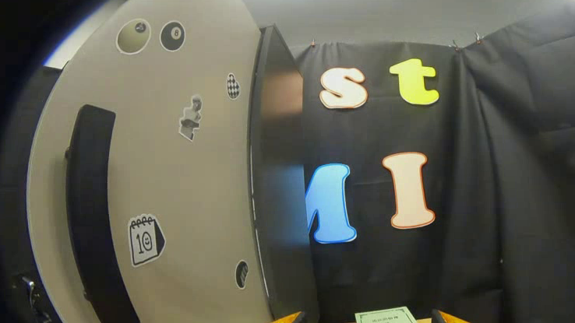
When you look at this photo, can you tell me which of the two, the surface at (545, 265) or the surface at (320, 114), is positioned farther away from the camera that took it?
(A) the surface at (320, 114)
(B) the surface at (545, 265)
=> A
Could you check which is nearer to the camera, the surface at (515, 127) or the surface at (546, 258)?
(A) the surface at (546, 258)
(B) the surface at (515, 127)
=> A
Can you tell if the surface at (428, 249) is closer to the camera than the surface at (421, 98)?
(A) Yes
(B) No
=> A
Could you estimate how far the surface at (513, 134) is from the camera?
(A) 54 cm
(B) 32 cm
=> A
If you stretched a string from the surface at (513, 134) straight to the surface at (320, 114), how long would it be?
(A) 64 cm
(B) 100 cm
=> A
Report the point-to-point distance between the surface at (546, 258) and the surface at (515, 127).
(A) 48 cm
(B) 85 cm
=> A
